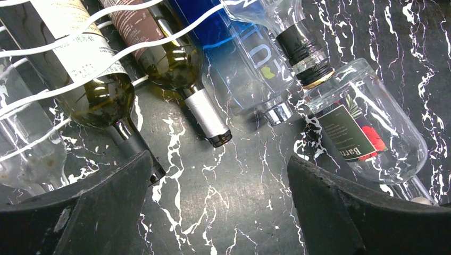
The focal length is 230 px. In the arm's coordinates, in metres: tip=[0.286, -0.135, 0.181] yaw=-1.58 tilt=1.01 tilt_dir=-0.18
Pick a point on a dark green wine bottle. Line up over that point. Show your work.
Dark green wine bottle: at (40, 21)
Spot straight below the gripper: (185, 155)
Offset right in the picture ≈ -0.145 m
Offset up in the picture ≈ 0.121 m
Picture right, in the arm's axes = (cos(yaw), sin(yaw)) = (cos(-1.58), sin(-1.58)) = (-0.009, -1.000)
Picture up, in the arm's axes = (-sin(yaw), cos(yaw)) = (1.000, -0.009)
Move = offset right * picture right + offset up * picture up = -0.145 * (-0.009, -1.000) + 0.121 * (1.000, -0.009) = (0.122, 0.144) m
Goal = tip + move = (0.286, -0.135) + (0.122, 0.144) = (0.408, 0.009) m
Length of the move = sqrt(0.122^2 + 0.144^2) = 0.189 m
Lined up before moving (within 0.02 m)? 0.189 >= 0.02, so no
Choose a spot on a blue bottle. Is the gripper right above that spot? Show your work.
Blue bottle: at (240, 48)
Spot straight below the gripper: (185, 155)
Offset right in the picture ≈ 0.048 m
Offset up in the picture ≈ 0.121 m
Picture right, in the arm's axes = (cos(yaw), sin(yaw)) = (cos(-1.58), sin(-1.58)) = (-0.009, -1.000)
Picture up, in the arm's axes = (-sin(yaw), cos(yaw)) = (1.000, -0.009)
Move = offset right * picture right + offset up * picture up = 0.048 * (-0.009, -1.000) + 0.121 * (1.000, -0.009) = (0.121, -0.049) m
Goal = tip + move = (0.286, -0.135) + (0.121, -0.049) = (0.407, -0.184) m
Length of the move = sqrt(0.121^2 + (-0.049)^2) = 0.131 m
Lined up (within 0.02 m)? 0.131 >= 0.02, so no
